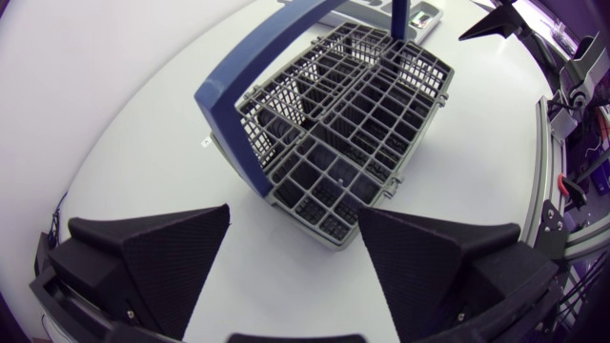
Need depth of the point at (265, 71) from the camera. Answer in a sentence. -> Along the camera's viewing axis, the point at (265, 71) is 391 mm out.
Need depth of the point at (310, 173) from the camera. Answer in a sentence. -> Along the camera's viewing axis, the point at (310, 173) is 165 mm out.
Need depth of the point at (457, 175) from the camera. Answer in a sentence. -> Along the camera's viewing axis, the point at (457, 175) is 237 mm out.
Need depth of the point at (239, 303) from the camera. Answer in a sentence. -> Along the camera's viewing axis, the point at (239, 303) is 216 mm out.
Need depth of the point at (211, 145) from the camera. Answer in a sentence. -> Along the camera's viewing axis, the point at (211, 145) is 333 mm out.
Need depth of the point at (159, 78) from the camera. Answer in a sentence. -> Along the camera's viewing axis, the point at (159, 78) is 478 mm out.
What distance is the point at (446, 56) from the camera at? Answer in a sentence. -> The point at (446, 56) has a depth from the camera of 340 mm.
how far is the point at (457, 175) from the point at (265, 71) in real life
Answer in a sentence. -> The distance from the point at (265, 71) to the point at (457, 175) is 373 mm.
